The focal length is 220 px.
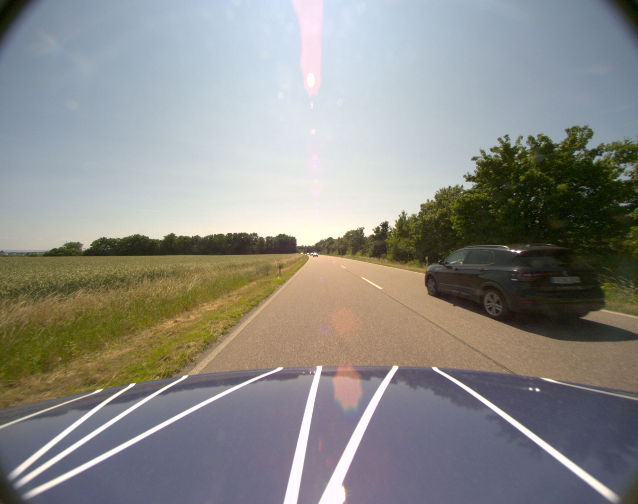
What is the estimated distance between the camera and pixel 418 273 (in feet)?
50.2

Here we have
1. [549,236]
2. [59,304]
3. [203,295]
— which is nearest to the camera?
[59,304]

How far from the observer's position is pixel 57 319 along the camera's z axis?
4728mm

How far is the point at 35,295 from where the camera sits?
6226 millimetres

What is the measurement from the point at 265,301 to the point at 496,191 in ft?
43.7

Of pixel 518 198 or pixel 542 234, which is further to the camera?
pixel 518 198

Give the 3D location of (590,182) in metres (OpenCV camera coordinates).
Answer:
(11.96, -3.20, 9.92)

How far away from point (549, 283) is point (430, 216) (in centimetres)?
1897

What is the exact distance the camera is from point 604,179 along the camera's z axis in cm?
980

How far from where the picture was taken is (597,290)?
3.00m

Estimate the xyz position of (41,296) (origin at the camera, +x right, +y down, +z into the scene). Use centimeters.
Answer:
(-668, 100, 538)

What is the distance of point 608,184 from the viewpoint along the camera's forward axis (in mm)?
10146

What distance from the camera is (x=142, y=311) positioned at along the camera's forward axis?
6658mm

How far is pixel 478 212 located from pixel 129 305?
55.2ft

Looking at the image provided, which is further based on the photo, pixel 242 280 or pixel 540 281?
pixel 242 280

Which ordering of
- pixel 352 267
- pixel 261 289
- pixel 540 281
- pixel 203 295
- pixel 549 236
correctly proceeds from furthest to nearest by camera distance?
pixel 352 267, pixel 549 236, pixel 261 289, pixel 203 295, pixel 540 281

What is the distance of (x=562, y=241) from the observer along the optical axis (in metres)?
10.5

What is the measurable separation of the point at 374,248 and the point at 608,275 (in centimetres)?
3916

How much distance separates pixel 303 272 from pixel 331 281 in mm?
6238

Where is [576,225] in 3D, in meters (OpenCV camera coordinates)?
(11.05, -1.24, 9.68)

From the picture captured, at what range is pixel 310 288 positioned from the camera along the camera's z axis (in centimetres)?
1049

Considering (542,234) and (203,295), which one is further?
(542,234)

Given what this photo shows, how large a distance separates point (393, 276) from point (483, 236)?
5626 mm
